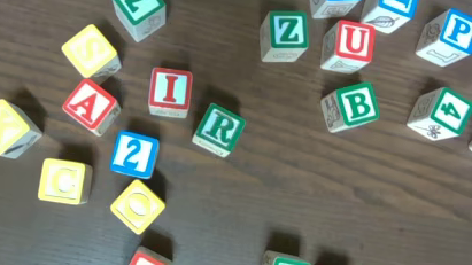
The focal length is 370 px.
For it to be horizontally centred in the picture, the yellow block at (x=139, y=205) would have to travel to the right.
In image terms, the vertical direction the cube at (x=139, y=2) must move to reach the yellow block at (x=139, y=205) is down.
